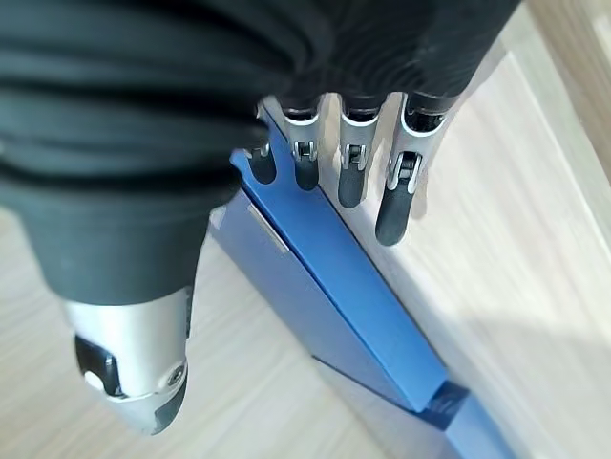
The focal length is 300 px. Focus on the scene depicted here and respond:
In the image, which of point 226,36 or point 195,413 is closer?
point 226,36

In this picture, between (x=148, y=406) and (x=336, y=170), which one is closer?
(x=148, y=406)

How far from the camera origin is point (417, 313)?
0.760 ft

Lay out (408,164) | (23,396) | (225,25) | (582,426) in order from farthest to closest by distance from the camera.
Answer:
(23,396) > (582,426) > (408,164) > (225,25)

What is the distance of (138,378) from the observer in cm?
8.1

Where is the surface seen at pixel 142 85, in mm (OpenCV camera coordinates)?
(-21, -22, 42)

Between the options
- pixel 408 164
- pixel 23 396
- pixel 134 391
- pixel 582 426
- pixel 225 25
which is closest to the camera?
pixel 225 25

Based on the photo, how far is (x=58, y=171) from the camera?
47 millimetres

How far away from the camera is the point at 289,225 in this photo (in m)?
0.20

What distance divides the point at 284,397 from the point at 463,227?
368mm

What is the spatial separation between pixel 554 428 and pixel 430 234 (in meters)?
0.17

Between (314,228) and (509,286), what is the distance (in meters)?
0.12

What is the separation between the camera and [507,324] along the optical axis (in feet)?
0.58

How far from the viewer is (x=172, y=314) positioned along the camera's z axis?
75 millimetres

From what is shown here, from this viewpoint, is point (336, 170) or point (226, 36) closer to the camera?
point (226, 36)

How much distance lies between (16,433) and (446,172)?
0.51 meters

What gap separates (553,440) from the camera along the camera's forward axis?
20.8 centimetres

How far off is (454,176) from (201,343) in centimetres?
35.6

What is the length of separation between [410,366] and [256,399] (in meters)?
0.26

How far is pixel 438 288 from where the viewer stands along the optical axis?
20.0 centimetres

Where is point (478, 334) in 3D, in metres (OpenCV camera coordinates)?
(0.125, 0.060, 0.200)

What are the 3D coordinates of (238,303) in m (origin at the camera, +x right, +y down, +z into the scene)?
(-0.073, 0.082, 0.414)

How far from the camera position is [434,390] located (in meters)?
0.23
